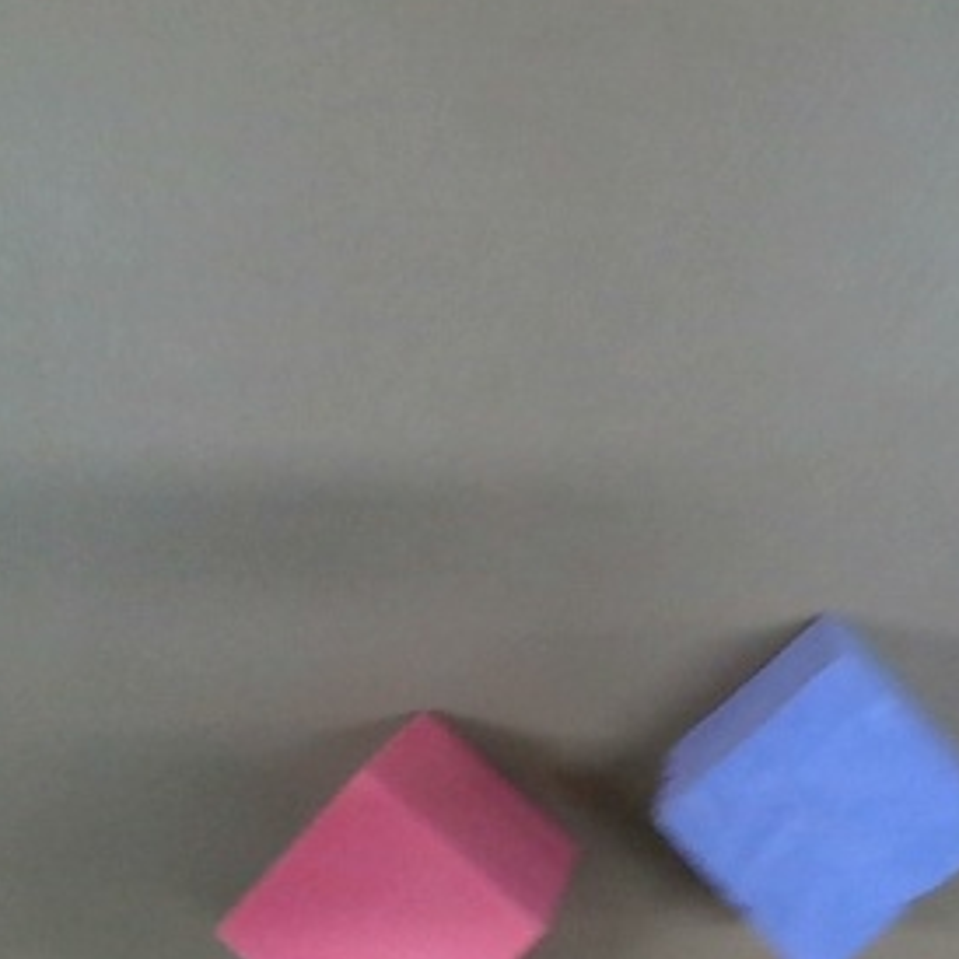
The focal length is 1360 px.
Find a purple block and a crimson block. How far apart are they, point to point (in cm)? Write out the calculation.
Purple block: pixel (827, 796), depth ≈ 31.8 cm
Crimson block: pixel (400, 890), depth ≈ 32.2 cm
Offset in the image plane ≈ 10.4 cm
Depth offset = 32.2 - 31.8 = 0.4 cm
Distance = √(offset in the image plane² + depth offset²) = √(10.4² + 0.4²) = 10.4 cm
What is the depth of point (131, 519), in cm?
37.7
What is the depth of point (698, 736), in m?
0.361
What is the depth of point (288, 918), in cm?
32.5
